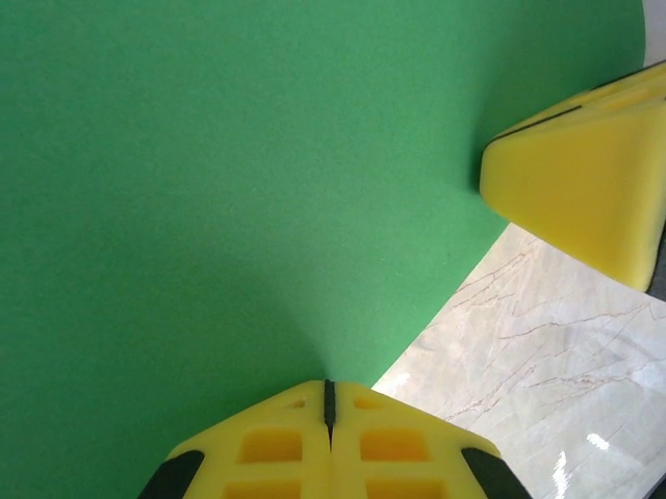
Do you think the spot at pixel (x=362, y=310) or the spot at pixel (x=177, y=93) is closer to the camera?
spot at pixel (x=177, y=93)
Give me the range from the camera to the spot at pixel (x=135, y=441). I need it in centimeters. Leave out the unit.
7.3
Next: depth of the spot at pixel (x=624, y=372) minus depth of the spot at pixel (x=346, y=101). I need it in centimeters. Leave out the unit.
11.2
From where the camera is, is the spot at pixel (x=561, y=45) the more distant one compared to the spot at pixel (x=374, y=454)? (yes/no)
Yes
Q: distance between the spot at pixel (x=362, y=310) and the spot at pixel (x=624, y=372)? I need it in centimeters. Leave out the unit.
16.8
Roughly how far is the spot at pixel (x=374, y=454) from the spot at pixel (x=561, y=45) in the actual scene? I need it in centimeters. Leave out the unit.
10.8
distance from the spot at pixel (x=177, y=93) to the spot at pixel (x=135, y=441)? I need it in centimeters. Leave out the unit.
6.0
